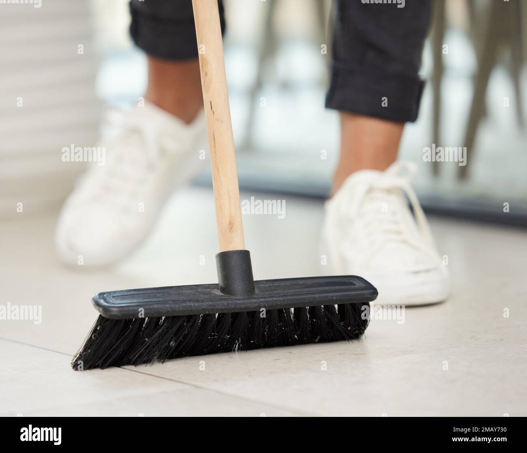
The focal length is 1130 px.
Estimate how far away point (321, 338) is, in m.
1.170
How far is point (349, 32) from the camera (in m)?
1.427
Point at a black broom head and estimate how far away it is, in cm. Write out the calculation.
Pixel: (223, 320)
Edges: (88, 335), (375, 297)
Apparent size = √((375 − 88)² + (335 − 297)²) = 290 px
Actual size ≈ 28.7 cm
Depth = focal length × actual size / apparent size = 1130 × 28.7 / 290 = 111.8 cm
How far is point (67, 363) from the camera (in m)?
1.117
